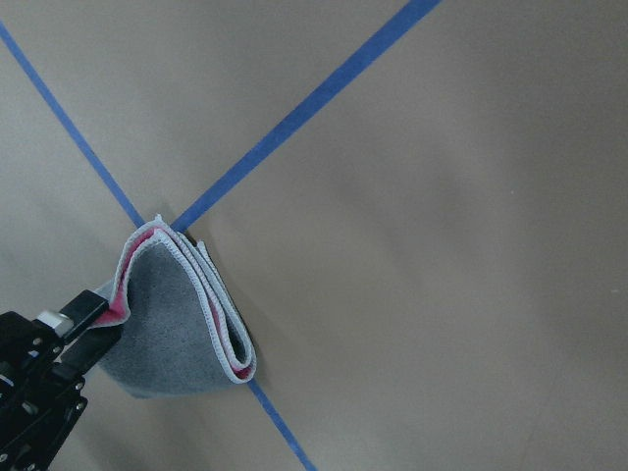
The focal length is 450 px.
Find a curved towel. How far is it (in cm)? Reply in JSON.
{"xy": [186, 343], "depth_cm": 33.8}
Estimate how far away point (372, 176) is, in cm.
25.3
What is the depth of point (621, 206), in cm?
20.6
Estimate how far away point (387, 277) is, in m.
0.268
